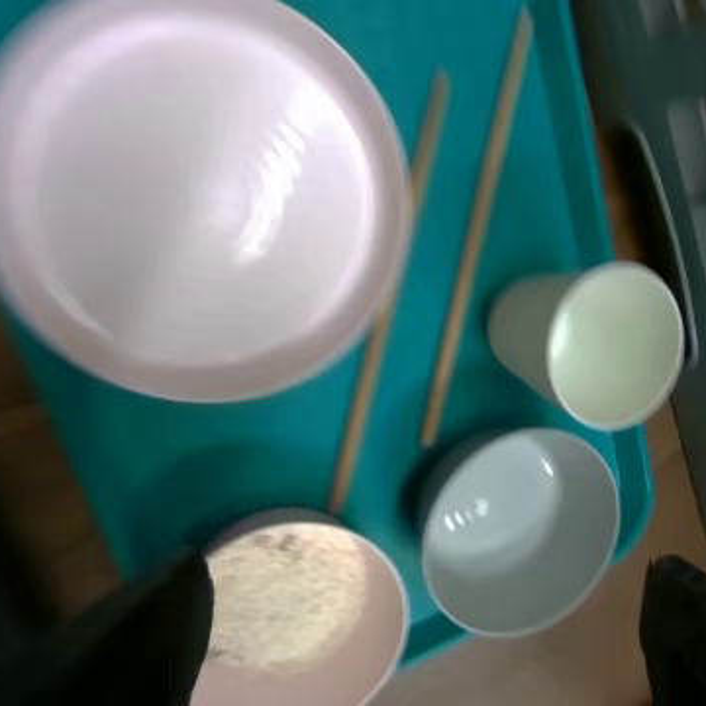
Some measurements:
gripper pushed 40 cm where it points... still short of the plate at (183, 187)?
Nope.
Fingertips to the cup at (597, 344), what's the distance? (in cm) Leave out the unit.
22.7
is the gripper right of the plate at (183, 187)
Yep.
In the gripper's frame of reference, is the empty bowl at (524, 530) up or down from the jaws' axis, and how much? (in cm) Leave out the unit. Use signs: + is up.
-20.1
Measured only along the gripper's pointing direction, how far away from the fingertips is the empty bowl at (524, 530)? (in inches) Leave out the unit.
9.4
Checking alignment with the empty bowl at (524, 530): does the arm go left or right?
right
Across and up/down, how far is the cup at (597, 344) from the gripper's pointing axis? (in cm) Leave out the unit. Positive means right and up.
8.0, -5.7
